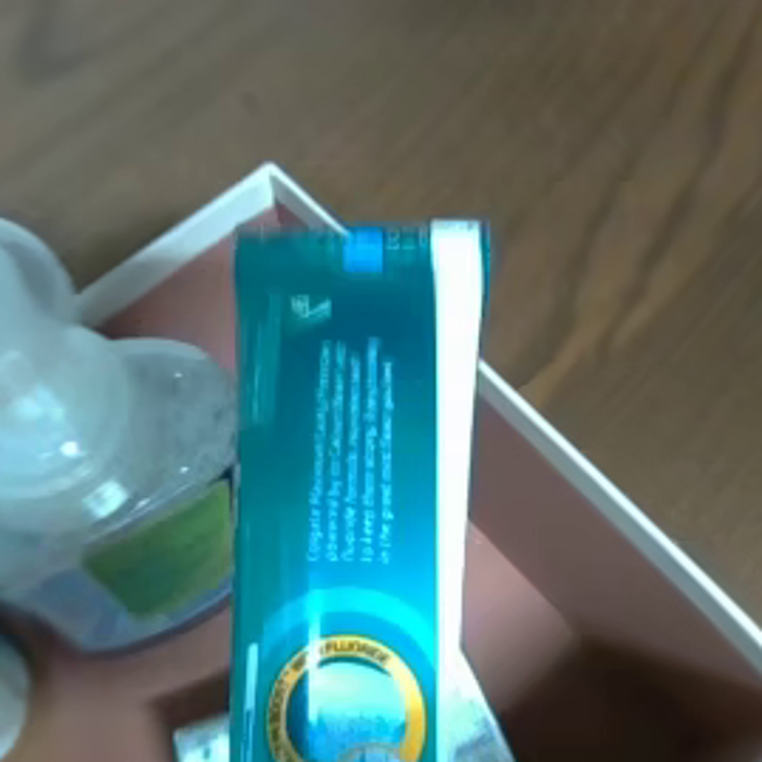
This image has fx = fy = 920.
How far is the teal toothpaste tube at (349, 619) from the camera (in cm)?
7.9
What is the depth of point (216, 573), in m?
0.251
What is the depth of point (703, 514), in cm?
29.8
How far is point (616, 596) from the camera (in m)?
0.235
